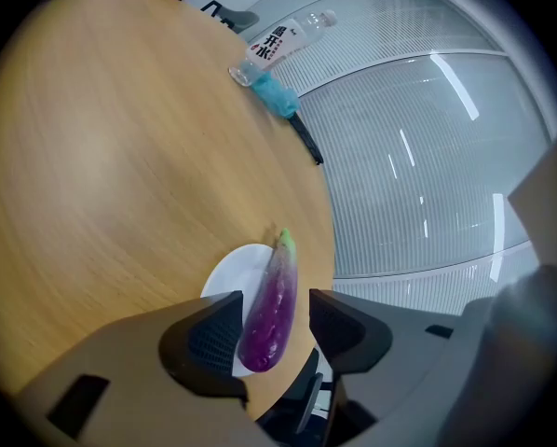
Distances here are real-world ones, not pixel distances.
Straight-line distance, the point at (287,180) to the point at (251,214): 5.8 inches.
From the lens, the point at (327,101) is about 23.5 inches away.
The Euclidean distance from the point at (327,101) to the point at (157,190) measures 34.9 inches.
